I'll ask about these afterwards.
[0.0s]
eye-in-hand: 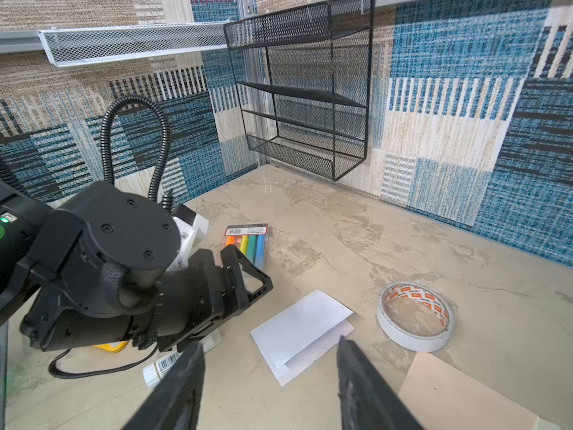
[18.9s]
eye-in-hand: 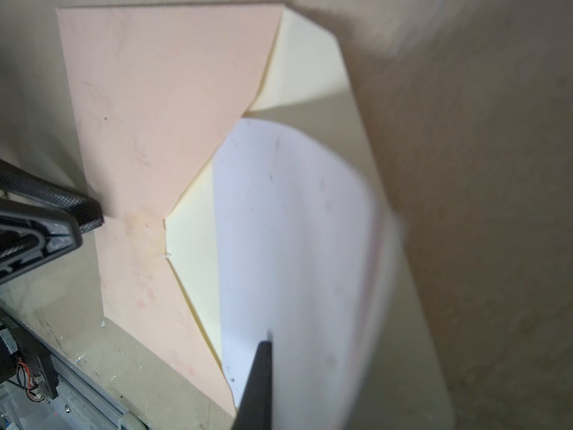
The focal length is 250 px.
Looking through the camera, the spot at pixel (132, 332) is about 15.8 cm away.
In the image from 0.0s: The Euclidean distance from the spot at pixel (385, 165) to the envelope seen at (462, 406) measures 45.5 cm.
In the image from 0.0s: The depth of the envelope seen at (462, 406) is 28.8 cm.
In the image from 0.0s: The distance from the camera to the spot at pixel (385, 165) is 62.4 cm.
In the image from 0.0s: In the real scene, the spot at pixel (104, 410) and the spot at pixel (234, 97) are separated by 75.3 cm, point to point.
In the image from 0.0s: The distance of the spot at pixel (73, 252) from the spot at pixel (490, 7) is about 59.3 cm.
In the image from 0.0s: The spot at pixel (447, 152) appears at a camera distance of 52.3 cm.
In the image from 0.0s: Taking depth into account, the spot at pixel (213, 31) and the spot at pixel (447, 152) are 61.0 cm apart.
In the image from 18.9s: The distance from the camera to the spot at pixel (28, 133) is 14.7 cm.
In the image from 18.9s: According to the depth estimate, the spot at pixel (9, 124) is 15.7 cm from the camera.
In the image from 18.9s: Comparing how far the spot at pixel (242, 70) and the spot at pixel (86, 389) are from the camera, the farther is the spot at pixel (86, 389).
